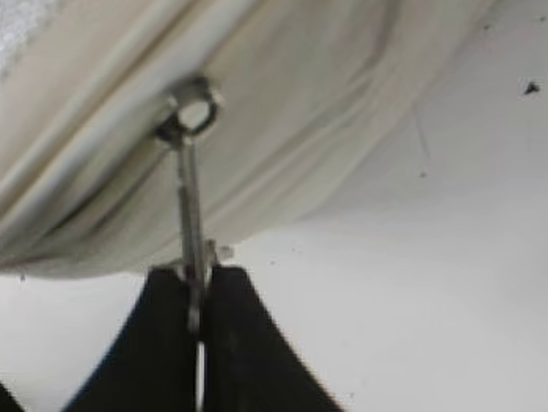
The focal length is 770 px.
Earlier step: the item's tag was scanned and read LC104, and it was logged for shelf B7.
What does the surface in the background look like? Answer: It is a plain white surface with a few small dark specks on it.
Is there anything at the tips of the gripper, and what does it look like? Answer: Yes, a slim metal piece with a ring at its far end is at the gripper's tips.
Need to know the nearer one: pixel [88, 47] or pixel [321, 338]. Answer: Closer: pixel [88, 47]
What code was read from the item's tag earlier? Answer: LC104
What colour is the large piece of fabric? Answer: The fabric is cream or beige.
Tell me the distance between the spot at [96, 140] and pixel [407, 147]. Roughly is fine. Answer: approx 0.12 metres
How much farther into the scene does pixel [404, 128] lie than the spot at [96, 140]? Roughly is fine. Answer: It's 0.10 metres deeper.
